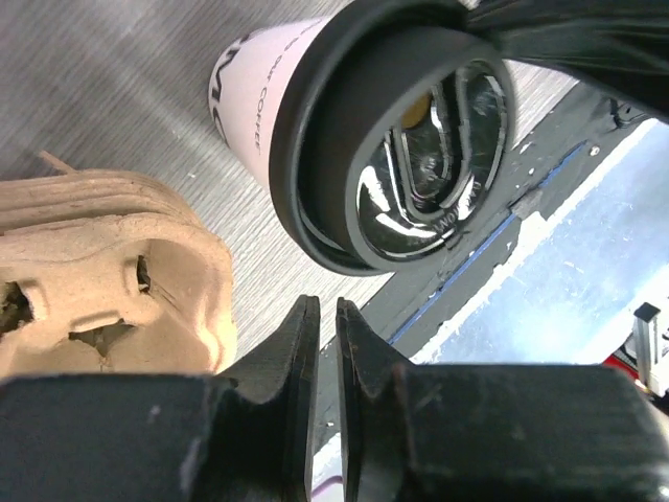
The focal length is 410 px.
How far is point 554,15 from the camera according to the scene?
9.2 cm

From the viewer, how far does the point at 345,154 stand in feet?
0.330

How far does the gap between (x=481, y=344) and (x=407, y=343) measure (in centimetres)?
12.1

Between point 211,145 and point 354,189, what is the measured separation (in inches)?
5.23

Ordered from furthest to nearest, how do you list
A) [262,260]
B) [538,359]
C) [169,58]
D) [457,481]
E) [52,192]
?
[538,359]
[262,260]
[169,58]
[52,192]
[457,481]

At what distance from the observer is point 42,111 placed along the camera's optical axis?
0.170 metres

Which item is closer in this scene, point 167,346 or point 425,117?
point 425,117

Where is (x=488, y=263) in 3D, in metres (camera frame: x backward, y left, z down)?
(-0.384, -0.144, 0.009)

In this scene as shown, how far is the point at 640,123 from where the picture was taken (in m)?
0.391

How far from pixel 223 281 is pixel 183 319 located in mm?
32

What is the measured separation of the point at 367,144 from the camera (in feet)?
0.324

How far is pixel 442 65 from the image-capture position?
0.327 feet

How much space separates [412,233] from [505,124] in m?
0.045

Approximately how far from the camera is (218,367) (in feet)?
0.599

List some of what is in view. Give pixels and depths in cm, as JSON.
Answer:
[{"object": "lidded cup", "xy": [361, 157], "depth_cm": 10.0}]

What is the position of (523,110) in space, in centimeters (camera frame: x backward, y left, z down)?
(-30.9, -14.2, -10.8)

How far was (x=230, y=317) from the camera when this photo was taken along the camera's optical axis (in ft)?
0.558

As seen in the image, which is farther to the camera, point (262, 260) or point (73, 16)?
point (262, 260)
